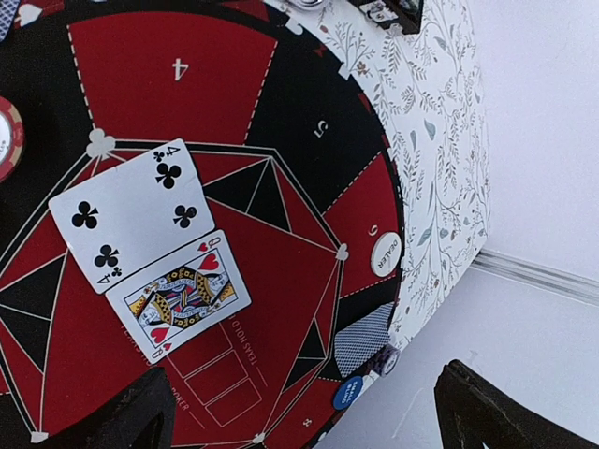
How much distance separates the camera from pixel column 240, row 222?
approx. 21 centimeters
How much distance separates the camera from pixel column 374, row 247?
approx. 30 centimeters
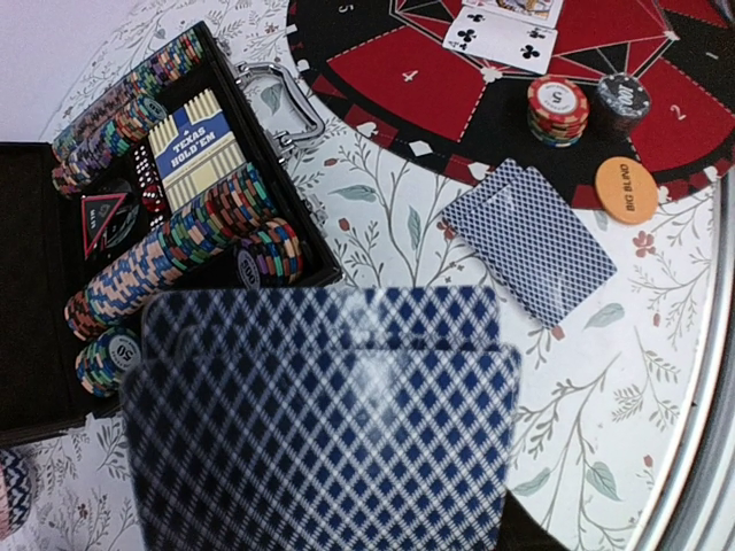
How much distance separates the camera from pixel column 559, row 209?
approx. 22 centimeters
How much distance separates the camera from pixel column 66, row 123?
approx. 36 centimeters
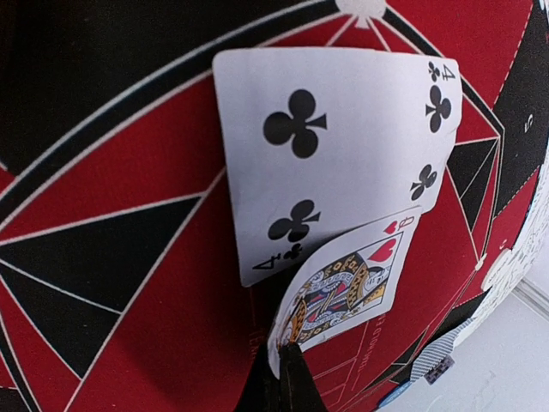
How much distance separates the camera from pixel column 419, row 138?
approx. 8 centimeters
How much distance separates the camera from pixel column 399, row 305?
approx. 14 centimeters
